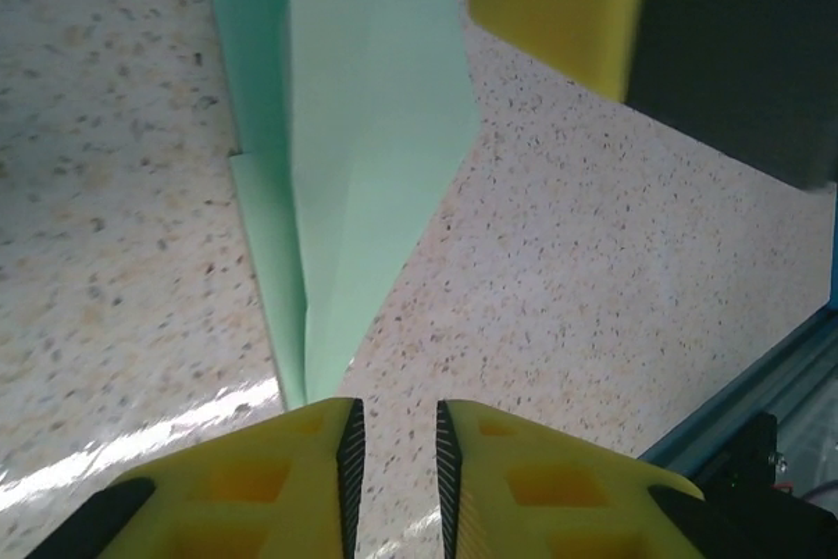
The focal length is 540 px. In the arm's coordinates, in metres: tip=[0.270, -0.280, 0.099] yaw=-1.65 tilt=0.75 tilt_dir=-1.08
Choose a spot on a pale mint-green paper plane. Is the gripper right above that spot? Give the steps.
Pale mint-green paper plane: at (335, 9)
Going straight down, the gripper lands at: (221, 315)
Error right in the picture ≈ 0.039 m
Error up in the picture ≈ 0.096 m
Picture right, in the arm's axes = (cos(yaw), sin(yaw)) = (cos(-1.65), sin(-1.65)) = (-0.079, -0.997)
Picture up, in the arm's axes = (-sin(yaw), cos(yaw)) = (0.997, -0.079)
Move = error right · picture right + error up · picture up = 0.039 · (-0.079, -0.997) + 0.096 · (0.997, -0.079) = (0.093, -0.046) m
New position = tip + move = (0.270, -0.280) + (0.093, -0.046) = (0.363, -0.326) m
Distance to move = √(0.093² + (-0.046)²) = 0.104 m
Lined up (within 0.02 m)? 0.104 ≥ 0.02, so no
